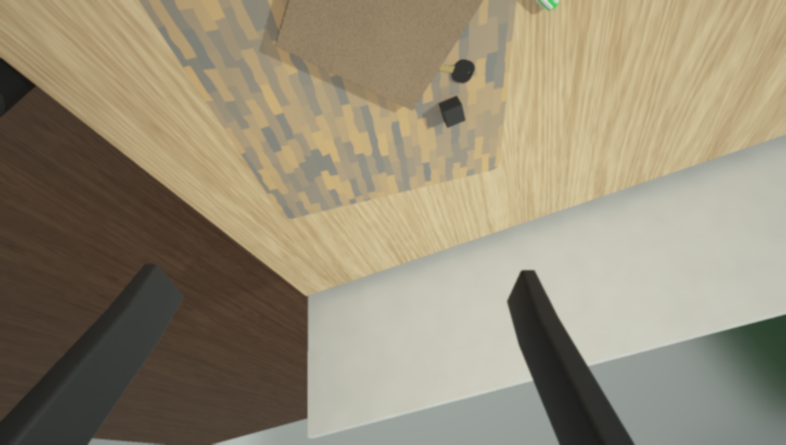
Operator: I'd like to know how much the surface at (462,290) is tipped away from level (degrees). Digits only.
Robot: 90
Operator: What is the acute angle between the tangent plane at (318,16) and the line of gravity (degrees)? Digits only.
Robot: 90
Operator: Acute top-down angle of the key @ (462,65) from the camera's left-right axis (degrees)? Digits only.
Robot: 16
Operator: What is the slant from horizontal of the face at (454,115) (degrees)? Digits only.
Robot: 1
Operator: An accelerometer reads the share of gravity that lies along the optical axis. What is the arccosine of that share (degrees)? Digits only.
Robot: 50
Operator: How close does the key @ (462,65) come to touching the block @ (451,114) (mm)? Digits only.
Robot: 18
